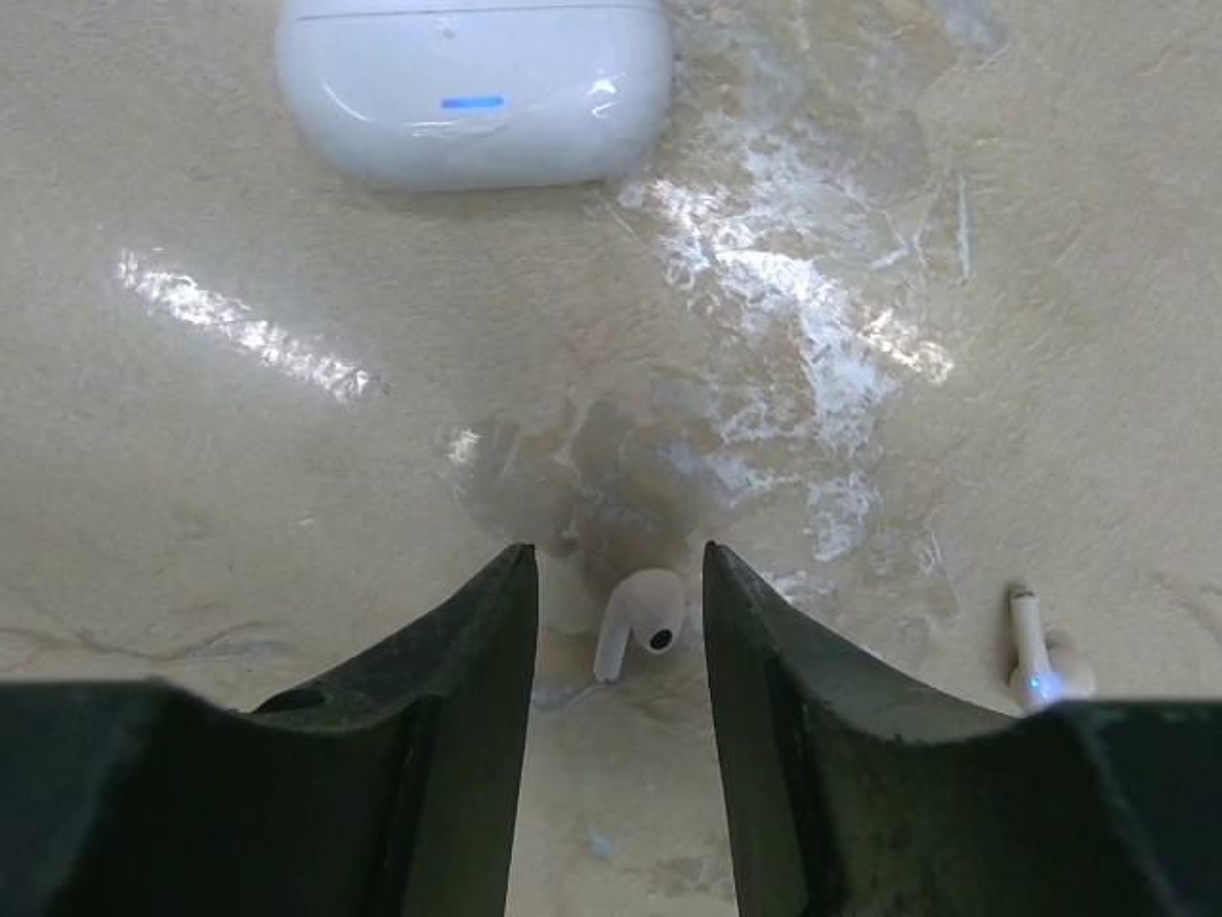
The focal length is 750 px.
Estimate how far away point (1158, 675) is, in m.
0.186
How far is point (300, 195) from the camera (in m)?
0.146
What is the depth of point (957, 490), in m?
0.170
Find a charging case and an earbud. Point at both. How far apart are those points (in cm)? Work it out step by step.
Charging case: at (417, 94), depth ≈ 12.1 cm
Earbud: at (646, 606), depth ≈ 17.0 cm
Gap in the image plane ≈ 9.9 cm
Depth gap = 17.0 - 12.1 = 4.9 cm
Distance = √(gap in the image plane² + depth gap²) = √(9.9² + 4.9²) = 11.0 cm
